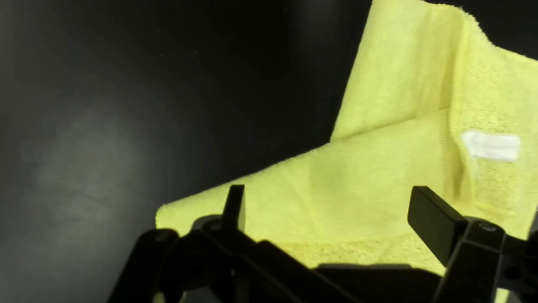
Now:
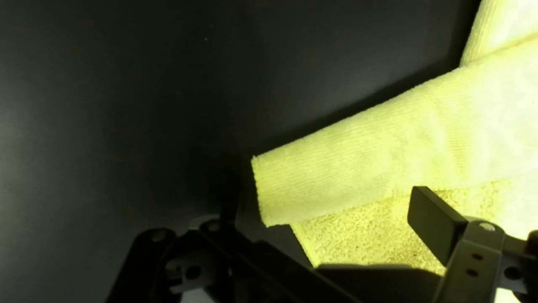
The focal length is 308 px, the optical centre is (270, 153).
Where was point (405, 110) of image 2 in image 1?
[272, 172]
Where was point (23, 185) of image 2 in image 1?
[52, 202]
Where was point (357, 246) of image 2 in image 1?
hidden
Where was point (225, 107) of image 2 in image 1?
[155, 165]
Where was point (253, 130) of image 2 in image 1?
[172, 180]
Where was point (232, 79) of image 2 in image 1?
[160, 148]
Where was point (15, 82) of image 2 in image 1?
[54, 149]
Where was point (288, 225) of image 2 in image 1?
hidden
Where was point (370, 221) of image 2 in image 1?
hidden
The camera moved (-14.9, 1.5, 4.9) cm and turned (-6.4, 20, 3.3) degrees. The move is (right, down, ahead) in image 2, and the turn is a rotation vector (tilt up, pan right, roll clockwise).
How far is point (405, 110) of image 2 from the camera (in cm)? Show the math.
Same point in image 1: (272, 172)
Lens distortion: small
With the camera's turn undone = (272, 172) rotated by (6.4, -20, -3.3) degrees = (160, 140)
Parallax in x = 160 − 405 = -245 px
Pixels from centre = 160 − 270 = -110 px
Depth = (focal length × move right − pixels from centre × move ahead) / parallax = (308 × (-14.9) − (-110) × 4.9) / (-245) = (-4589.2 − (-539)) / (-245) = -4050.2 / (-245) = 16.5 cm
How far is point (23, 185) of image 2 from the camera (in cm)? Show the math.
Same point in image 1: (52, 202)
Lens distortion: small
With the camera's turn undone = (52, 202) rotated by (6.4, -20, -3.3) degrees = (-163, 201)
Parallax in x = -163 − 23 = -186 px
Pixels from centre = -163 − 270 = -433 px
Depth = (focal length × move right − pixels from centre × move ahead) / parallax = (308 × (-14.9) − (-433) × 4.9) / (-186) = (-4589.2 − (-2121.7)) / (-186) = -2467.5 / (-186) = 13.3 cm
